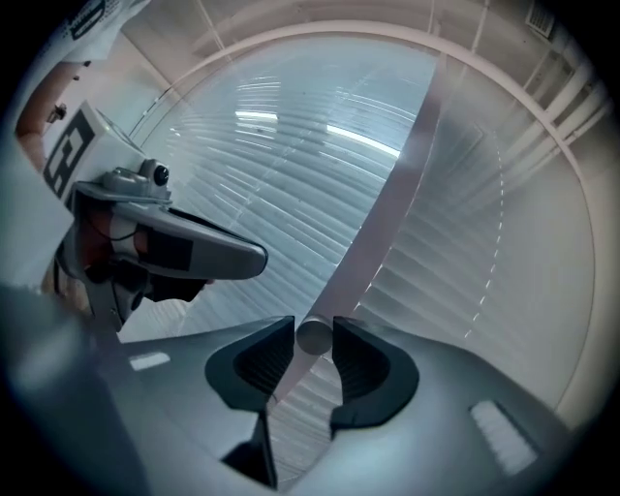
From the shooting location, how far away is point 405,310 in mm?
141

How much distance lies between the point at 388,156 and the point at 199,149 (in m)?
0.409

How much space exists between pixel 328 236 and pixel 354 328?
0.367 feet

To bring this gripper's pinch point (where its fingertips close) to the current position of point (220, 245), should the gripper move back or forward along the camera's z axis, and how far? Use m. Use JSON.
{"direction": "back", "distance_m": 0.026}

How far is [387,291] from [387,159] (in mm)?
172

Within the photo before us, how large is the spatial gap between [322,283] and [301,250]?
0.047 meters

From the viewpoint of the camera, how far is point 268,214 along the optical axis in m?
0.195

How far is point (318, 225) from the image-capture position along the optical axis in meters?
0.179

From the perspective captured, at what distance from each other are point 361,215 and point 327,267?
7.4 cm

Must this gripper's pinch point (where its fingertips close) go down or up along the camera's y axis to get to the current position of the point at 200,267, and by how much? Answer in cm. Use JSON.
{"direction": "up", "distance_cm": 3.9}

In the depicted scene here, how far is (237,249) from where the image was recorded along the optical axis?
3.47 inches

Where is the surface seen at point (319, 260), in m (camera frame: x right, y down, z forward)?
(0.010, 0.017, 0.171)

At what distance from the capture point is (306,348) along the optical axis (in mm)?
111

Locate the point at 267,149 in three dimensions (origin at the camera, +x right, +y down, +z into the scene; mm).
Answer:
(-73, -164, 218)

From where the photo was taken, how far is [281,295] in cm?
17.2

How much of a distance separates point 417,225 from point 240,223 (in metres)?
0.236

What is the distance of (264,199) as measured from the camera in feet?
0.657

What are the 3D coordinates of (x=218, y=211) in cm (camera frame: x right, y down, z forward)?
(-15.4, -5.6, 21.6)

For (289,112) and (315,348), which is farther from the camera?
(289,112)

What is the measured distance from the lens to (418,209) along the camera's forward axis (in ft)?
0.501

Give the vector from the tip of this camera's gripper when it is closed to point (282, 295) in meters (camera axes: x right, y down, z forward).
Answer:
(-0.028, 0.009, 0.065)

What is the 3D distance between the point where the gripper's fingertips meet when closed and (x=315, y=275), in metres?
0.066

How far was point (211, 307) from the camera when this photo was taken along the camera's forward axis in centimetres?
18.8
